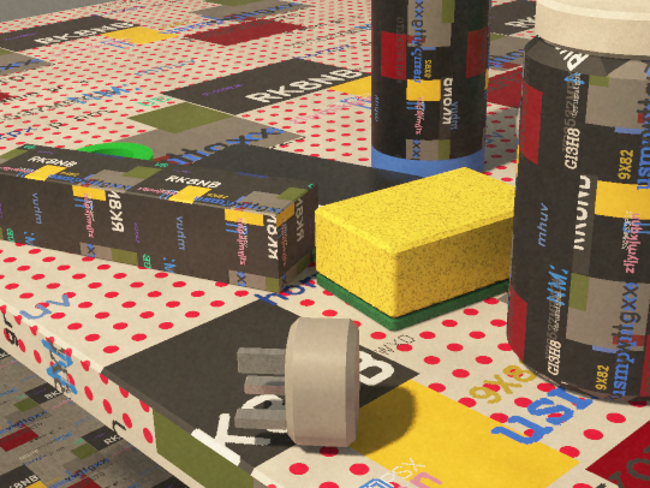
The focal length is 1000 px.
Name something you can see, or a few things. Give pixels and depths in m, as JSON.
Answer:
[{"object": "jar", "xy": [637, 179], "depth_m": 0.338}, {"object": "plug", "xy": [309, 382], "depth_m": 0.332}, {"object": "box", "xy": [151, 214], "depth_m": 0.477}, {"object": "sponge", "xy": [417, 247], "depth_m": 0.420}]

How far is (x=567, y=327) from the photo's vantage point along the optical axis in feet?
1.215

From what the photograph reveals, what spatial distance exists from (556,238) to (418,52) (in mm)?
226

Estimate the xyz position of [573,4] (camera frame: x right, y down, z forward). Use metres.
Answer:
(0.082, -0.080, 0.339)

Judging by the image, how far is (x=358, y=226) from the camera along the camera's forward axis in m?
0.435

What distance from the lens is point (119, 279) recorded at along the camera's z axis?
1.580 feet

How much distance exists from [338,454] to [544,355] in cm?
9.0

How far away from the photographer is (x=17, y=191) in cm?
50.9

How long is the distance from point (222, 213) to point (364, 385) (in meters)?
0.116

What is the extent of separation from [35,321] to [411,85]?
25.2 cm

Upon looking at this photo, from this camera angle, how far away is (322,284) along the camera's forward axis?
46.7 cm

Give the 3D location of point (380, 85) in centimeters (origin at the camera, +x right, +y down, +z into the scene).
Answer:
(3.2, -9.2, 58.4)

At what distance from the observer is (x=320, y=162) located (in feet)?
1.989

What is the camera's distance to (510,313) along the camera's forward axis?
403 millimetres

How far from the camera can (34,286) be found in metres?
0.476
